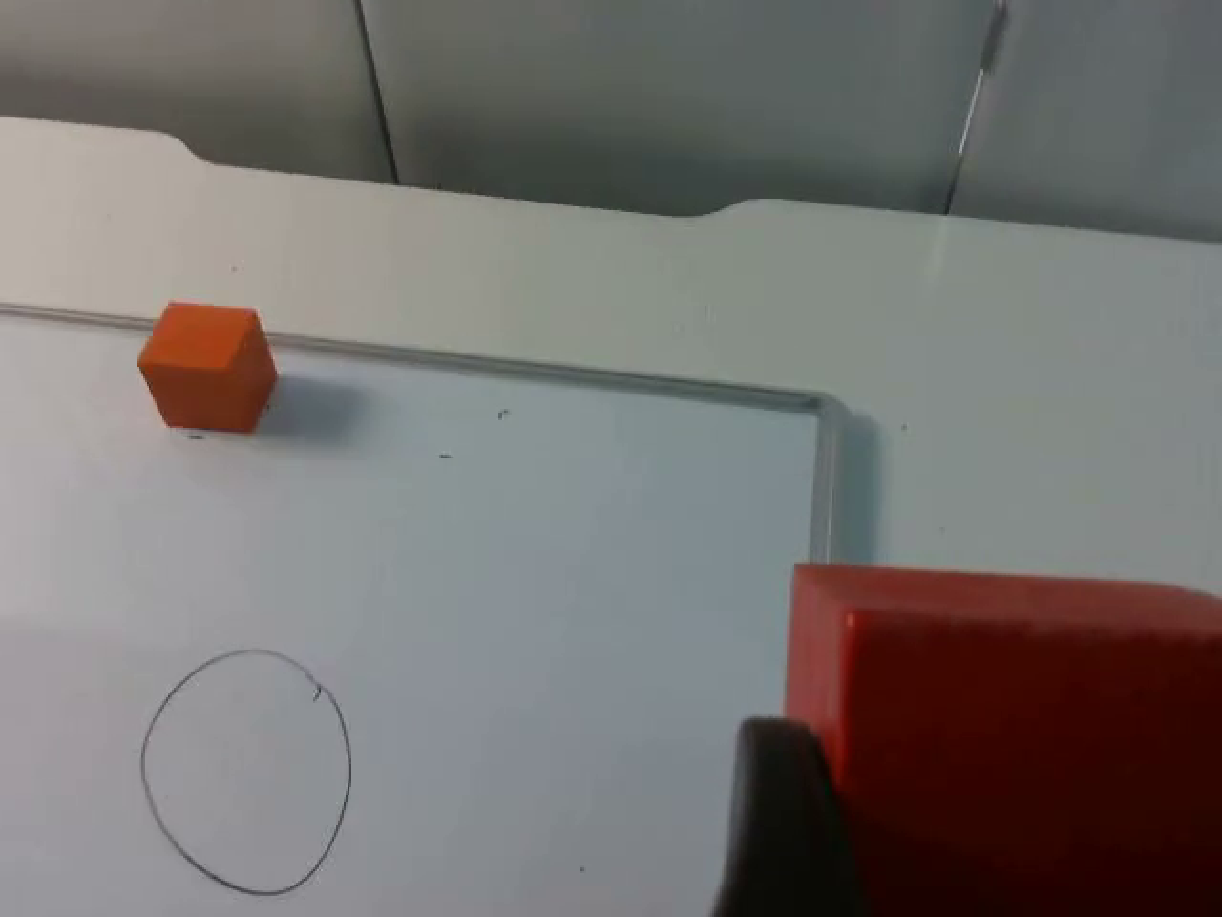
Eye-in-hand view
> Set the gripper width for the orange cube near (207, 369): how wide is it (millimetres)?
Roughly 73 mm.
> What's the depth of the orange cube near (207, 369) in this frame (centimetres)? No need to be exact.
Close to 61 cm.
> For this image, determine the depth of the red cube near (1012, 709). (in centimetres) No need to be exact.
Maybe 11 cm.
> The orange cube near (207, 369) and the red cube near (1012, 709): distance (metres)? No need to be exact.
Around 0.57 m, point to point.
